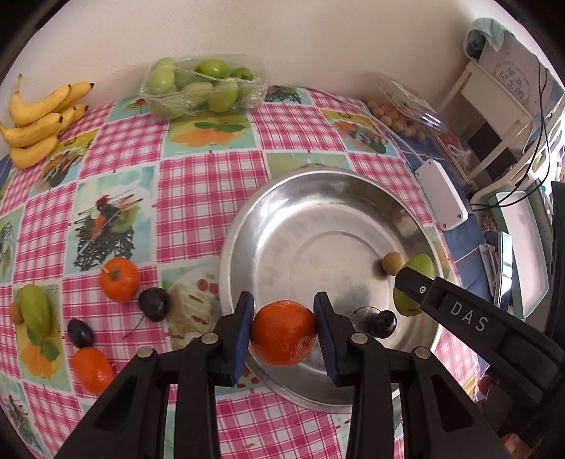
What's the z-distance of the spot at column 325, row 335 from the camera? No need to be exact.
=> roughly 87 mm
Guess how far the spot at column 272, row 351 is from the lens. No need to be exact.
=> roughly 92 mm
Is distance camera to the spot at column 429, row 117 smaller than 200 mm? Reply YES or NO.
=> NO
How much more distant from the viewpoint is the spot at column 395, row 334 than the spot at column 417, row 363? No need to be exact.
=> roughly 136 mm
